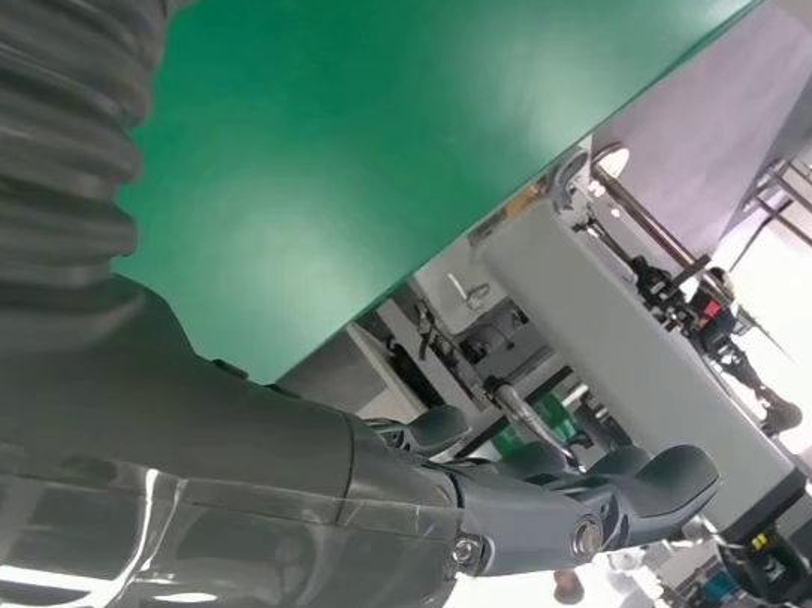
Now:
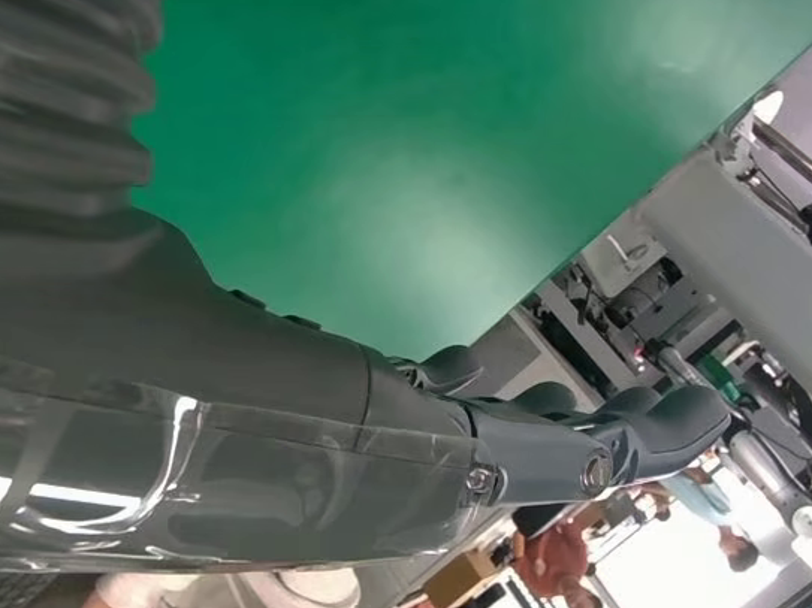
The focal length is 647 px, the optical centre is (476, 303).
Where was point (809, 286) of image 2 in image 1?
[632, 333]
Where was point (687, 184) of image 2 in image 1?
[526, 229]
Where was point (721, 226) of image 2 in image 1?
[555, 272]
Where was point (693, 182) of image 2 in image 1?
[531, 228]
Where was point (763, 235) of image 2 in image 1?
[592, 283]
